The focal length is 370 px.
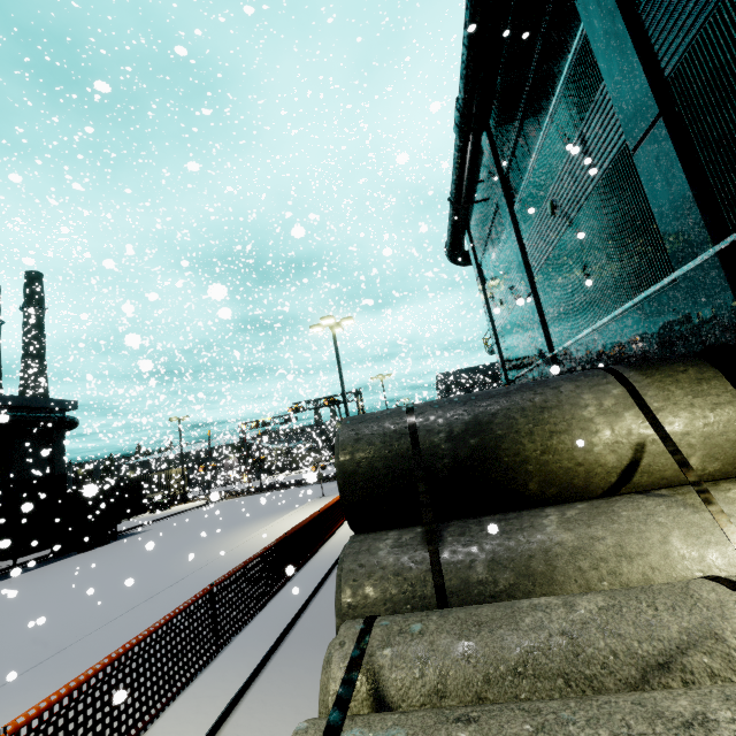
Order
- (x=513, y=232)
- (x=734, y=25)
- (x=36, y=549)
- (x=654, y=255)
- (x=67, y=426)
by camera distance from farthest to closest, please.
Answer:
1. (x=67, y=426)
2. (x=36, y=549)
3. (x=513, y=232)
4. (x=654, y=255)
5. (x=734, y=25)

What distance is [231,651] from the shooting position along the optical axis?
6355 mm

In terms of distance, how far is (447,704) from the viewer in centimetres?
225

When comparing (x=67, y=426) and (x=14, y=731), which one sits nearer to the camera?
(x=14, y=731)

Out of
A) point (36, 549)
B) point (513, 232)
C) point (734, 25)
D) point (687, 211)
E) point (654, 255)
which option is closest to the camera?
point (734, 25)

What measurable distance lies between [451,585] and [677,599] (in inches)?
89.6

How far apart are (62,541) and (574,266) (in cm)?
2911

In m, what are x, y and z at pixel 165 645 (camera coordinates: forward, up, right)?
(5.36, -4.04, -2.95)

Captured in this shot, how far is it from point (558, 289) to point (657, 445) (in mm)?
8197

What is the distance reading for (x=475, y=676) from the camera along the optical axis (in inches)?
90.9

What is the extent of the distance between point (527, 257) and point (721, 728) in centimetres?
1451

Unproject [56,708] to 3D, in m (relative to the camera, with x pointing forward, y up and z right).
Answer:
(5.59, -5.18, -4.72)

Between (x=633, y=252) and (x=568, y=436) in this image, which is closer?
(x=568, y=436)

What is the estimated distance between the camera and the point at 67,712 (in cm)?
395

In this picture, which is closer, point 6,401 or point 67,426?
point 6,401

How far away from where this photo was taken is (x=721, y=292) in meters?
5.58

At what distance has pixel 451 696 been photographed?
7.45 ft

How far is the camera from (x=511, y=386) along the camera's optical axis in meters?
5.98

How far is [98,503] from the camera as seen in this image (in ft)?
77.6

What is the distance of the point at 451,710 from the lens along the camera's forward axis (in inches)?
73.5

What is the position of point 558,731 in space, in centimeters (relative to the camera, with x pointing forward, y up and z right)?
(159, -158, 82)

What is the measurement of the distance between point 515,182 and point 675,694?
15.6 meters

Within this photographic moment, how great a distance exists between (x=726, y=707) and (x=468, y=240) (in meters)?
24.0
